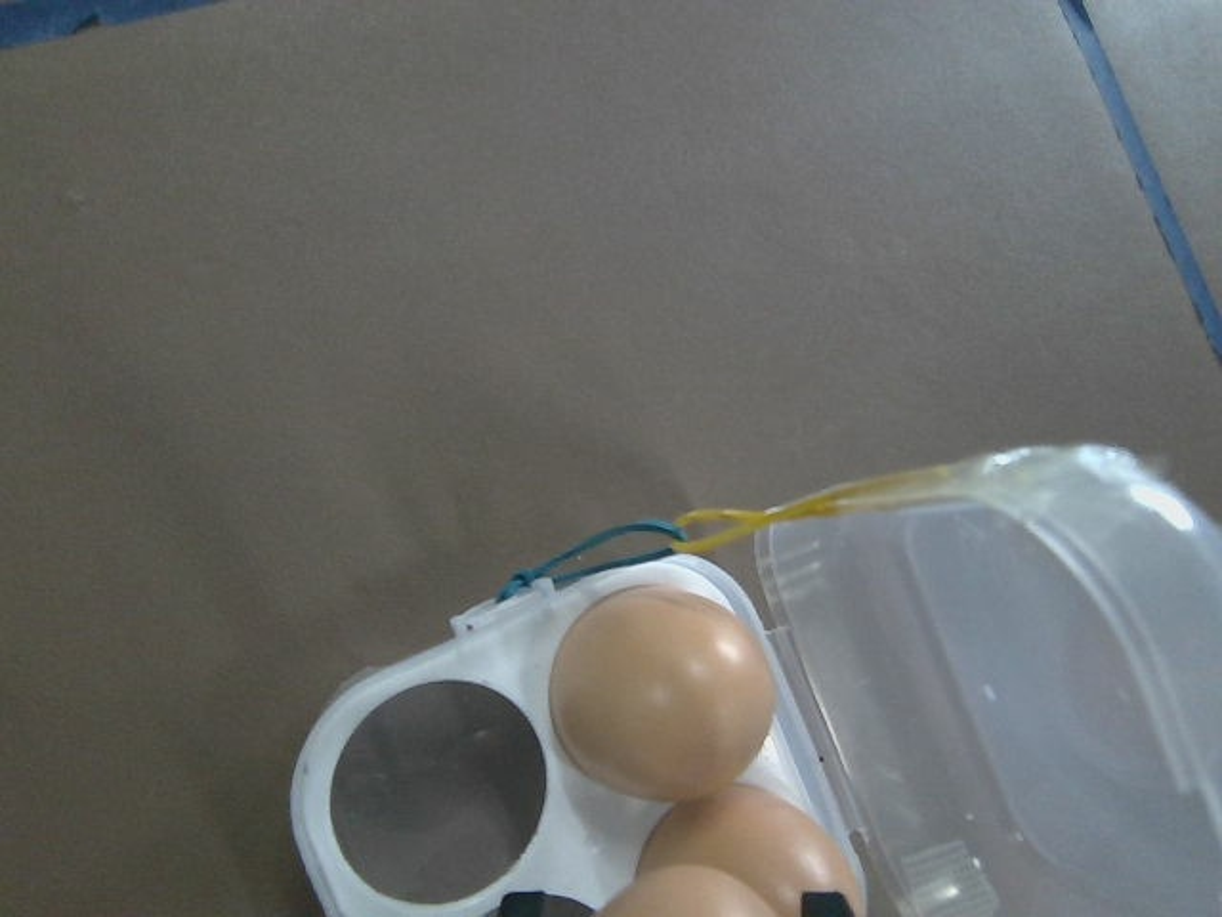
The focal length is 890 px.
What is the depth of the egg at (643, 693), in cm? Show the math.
True span ≈ 4.3 cm
Edges: (550, 693), (774, 693)
Span in the image = 774 - 550 = 224 px
Depth = focal length * true span / span in the image = 890 * 4.3 / 224 = 17.1 cm
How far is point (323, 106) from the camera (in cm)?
20.8
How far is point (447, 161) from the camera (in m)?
0.216
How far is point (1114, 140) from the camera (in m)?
0.290
